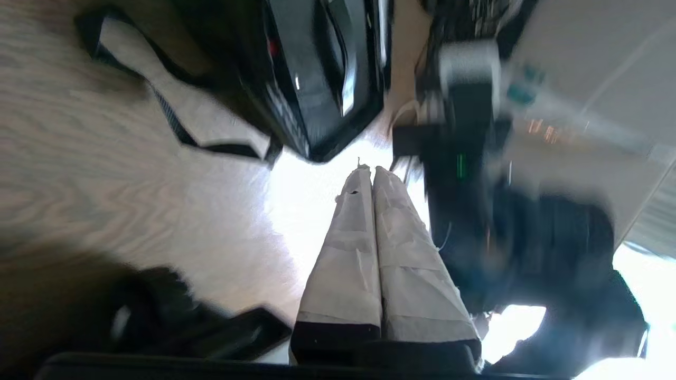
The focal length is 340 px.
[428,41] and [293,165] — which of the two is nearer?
[293,165]

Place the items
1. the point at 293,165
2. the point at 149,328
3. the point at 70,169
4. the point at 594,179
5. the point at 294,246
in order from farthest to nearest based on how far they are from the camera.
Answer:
1. the point at 594,179
2. the point at 294,246
3. the point at 293,165
4. the point at 149,328
5. the point at 70,169

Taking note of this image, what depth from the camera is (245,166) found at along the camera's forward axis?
0.618 meters

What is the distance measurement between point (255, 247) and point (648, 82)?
114.3 centimetres

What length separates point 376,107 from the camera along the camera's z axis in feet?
1.851

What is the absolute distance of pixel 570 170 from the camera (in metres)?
1.014

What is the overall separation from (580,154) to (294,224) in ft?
2.822

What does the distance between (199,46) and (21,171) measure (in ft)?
0.792

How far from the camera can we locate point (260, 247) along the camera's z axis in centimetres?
77.2

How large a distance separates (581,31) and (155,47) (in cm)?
116.8

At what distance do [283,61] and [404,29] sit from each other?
55.8cm

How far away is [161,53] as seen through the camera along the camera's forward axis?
41.4 centimetres

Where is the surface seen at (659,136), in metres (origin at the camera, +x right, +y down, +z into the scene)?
(0.883, -0.158, 0.922)

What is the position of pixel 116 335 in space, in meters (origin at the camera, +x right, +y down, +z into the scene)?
(-0.310, 0.198, 0.471)

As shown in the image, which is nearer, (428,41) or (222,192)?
(222,192)

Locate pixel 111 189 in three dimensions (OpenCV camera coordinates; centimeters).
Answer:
(-29.6, -0.6, 44.1)

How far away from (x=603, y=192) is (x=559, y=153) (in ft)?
0.540

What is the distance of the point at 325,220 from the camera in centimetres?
96.4

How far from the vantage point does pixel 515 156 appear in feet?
3.541

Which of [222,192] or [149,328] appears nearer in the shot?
[149,328]

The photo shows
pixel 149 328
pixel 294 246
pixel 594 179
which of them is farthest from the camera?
pixel 594 179

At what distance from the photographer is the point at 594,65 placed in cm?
99.1

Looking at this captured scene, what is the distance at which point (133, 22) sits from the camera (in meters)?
0.377
